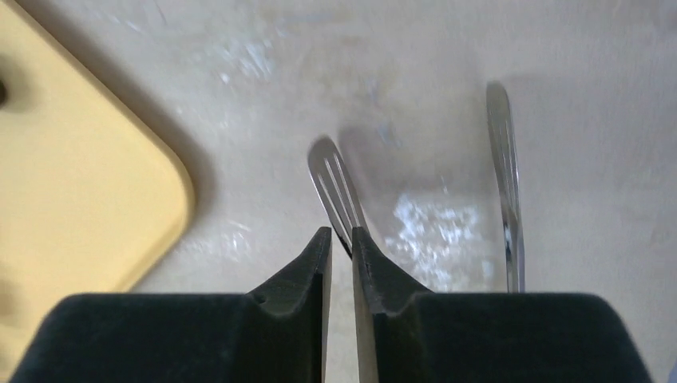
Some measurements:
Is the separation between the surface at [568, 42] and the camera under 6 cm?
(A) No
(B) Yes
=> (A)
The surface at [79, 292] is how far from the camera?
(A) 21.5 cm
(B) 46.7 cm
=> (A)
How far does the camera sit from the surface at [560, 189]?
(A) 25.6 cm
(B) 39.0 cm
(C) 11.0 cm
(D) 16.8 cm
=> (D)
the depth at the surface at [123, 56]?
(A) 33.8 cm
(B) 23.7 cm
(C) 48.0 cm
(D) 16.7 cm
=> (D)
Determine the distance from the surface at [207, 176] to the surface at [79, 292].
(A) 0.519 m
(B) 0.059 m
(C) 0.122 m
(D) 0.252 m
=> (C)
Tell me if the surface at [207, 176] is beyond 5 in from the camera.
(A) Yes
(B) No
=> (A)
